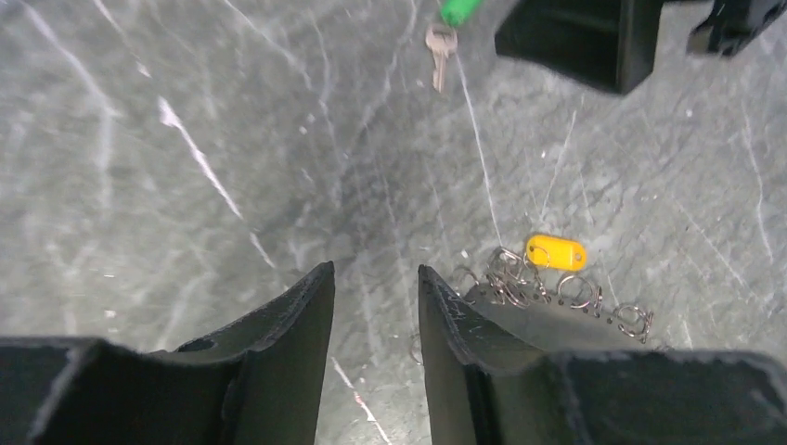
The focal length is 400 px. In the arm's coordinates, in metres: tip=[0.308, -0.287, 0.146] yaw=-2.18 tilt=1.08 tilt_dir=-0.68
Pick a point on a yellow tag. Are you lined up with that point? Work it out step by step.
Yellow tag: at (553, 252)
Spot straight below the gripper: (357, 284)
Error right in the image ~ 0.140 m
Error up in the image ~ 0.025 m
Image right, in the arm's axes = (cos(yaw), sin(yaw)) = (cos(-2.18), sin(-2.18)) = (-0.572, -0.820)
Image up, in the arm's axes = (-sin(yaw), cos(yaw)) = (0.820, -0.572)
Move = error right * image right + error up * image up = 0.140 * (-0.572, -0.820) + 0.025 * (0.820, -0.572) = (-0.060, -0.129) m
Target = tip + move = (0.308, -0.287) + (-0.060, -0.129) = (0.248, -0.416) m
Length of the move = sqrt((-0.060)**2 + (-0.129)**2) = 0.142 m
Lined up (within 0.02 m)? 0.142 >= 0.02, so no
